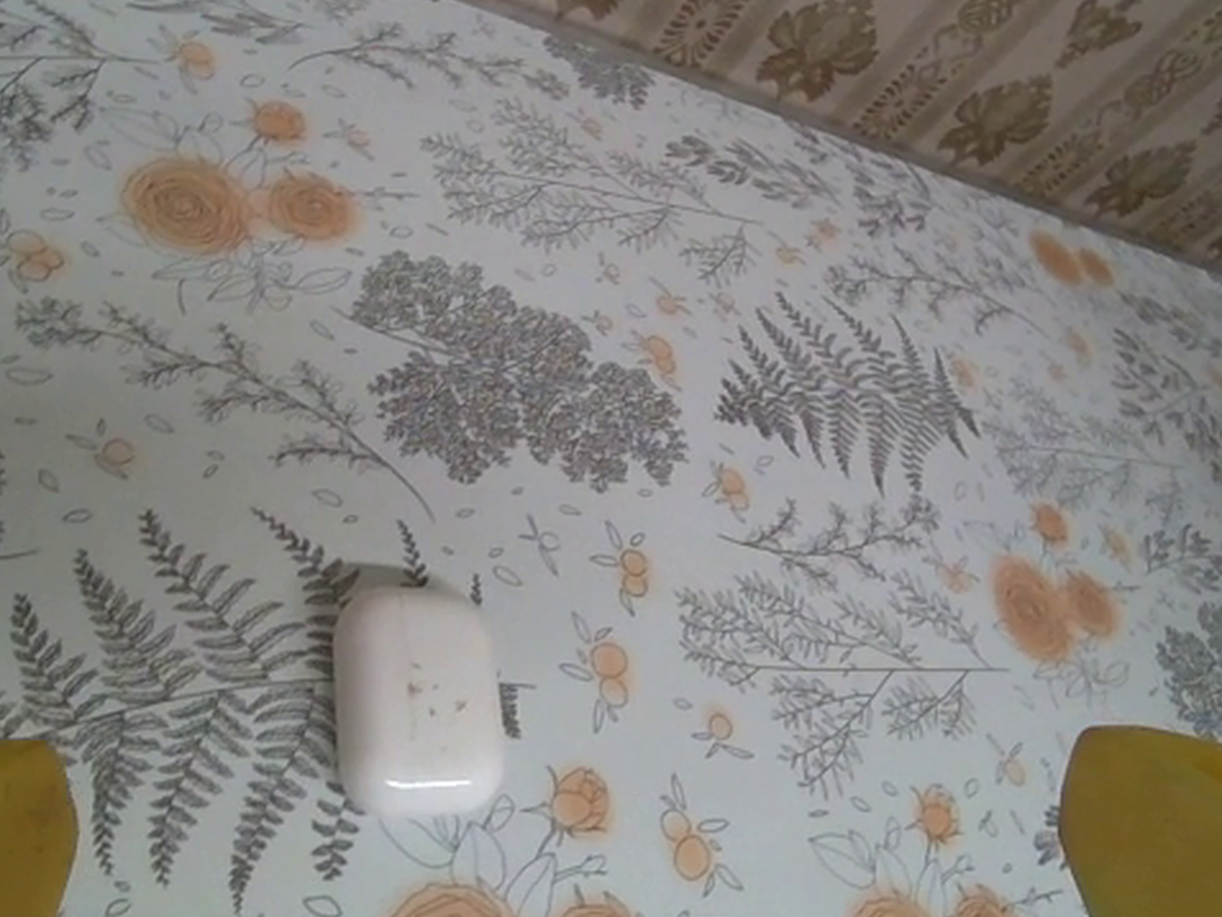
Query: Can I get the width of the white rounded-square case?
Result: approx. 0.043m
